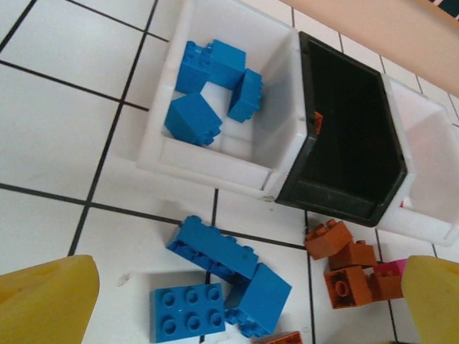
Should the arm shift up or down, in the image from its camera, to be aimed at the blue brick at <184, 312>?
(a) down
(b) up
a
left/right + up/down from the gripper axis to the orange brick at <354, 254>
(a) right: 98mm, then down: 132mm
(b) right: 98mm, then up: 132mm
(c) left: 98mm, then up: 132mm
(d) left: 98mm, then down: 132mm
a
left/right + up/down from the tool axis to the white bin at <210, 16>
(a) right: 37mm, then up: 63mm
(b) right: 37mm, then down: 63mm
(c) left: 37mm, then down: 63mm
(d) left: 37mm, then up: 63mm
d
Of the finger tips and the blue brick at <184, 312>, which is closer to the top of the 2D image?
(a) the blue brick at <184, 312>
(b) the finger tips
b
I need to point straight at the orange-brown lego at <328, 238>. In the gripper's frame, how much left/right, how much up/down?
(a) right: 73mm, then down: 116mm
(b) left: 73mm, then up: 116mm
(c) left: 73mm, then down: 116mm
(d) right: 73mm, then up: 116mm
a
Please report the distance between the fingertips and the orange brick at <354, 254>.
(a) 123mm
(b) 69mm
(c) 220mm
c
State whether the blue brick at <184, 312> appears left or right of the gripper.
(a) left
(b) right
a
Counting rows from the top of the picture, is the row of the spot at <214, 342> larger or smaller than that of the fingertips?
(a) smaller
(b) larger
b
